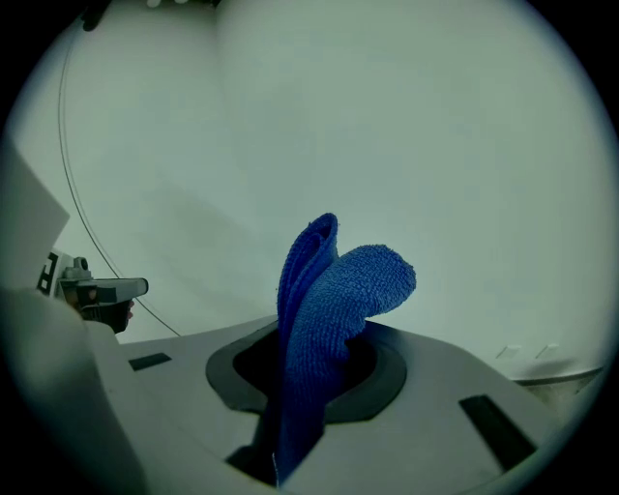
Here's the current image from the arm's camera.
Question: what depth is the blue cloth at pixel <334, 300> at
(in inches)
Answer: 2.6

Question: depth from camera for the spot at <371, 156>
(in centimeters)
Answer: 36.5

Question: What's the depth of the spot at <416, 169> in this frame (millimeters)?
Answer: 323

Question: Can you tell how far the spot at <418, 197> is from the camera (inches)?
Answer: 13.6

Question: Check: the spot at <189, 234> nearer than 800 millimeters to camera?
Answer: yes

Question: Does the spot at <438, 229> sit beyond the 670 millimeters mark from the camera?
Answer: no

